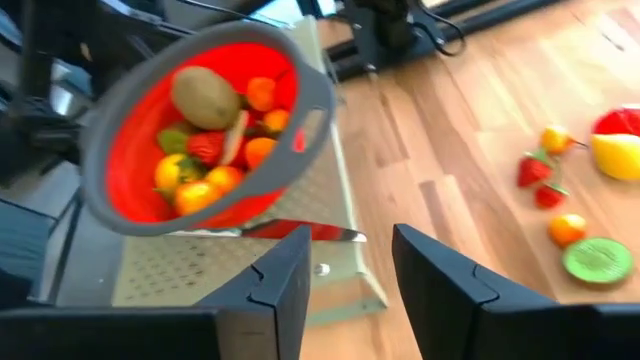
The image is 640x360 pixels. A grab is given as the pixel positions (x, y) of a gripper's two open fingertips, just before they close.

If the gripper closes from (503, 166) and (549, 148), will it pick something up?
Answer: No

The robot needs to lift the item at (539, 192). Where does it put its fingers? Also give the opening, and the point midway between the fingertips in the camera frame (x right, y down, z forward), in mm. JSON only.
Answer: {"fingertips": [[517, 194], [560, 171]], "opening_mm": 53, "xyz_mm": [239, 3, 361]}

